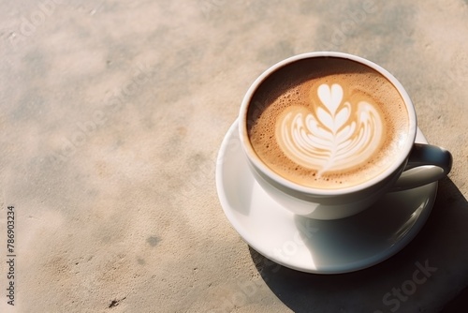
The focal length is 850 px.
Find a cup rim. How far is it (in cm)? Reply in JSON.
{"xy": [323, 190], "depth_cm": 46.9}
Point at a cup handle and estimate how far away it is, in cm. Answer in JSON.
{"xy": [424, 167], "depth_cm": 51.6}
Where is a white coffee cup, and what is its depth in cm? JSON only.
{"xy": [360, 190], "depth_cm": 46.7}
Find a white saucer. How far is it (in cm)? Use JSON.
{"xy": [315, 233], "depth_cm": 51.7}
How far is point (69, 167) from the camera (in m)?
0.60
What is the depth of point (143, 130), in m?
0.61
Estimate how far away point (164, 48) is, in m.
0.66
